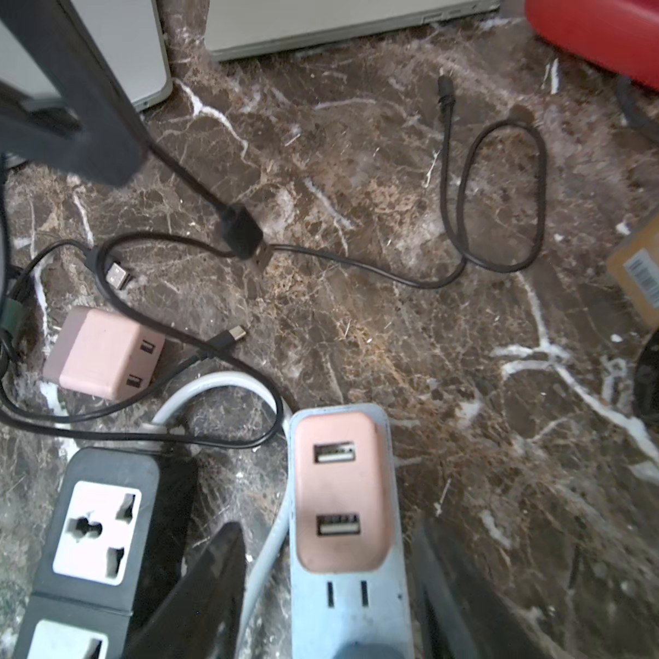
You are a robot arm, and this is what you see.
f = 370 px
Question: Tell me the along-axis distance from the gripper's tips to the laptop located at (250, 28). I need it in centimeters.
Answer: 26.6

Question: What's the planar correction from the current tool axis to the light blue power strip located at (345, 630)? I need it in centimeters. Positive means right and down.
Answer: (0.5, 6.3)

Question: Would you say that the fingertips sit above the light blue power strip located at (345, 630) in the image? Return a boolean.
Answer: true

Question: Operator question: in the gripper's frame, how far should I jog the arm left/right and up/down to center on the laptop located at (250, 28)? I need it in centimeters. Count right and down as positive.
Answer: (-6.1, -14.9)

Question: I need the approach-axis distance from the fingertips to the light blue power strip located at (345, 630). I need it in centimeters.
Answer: 1.1

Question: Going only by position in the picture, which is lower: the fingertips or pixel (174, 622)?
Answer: pixel (174, 622)

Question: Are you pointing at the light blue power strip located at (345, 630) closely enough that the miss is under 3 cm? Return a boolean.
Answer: false

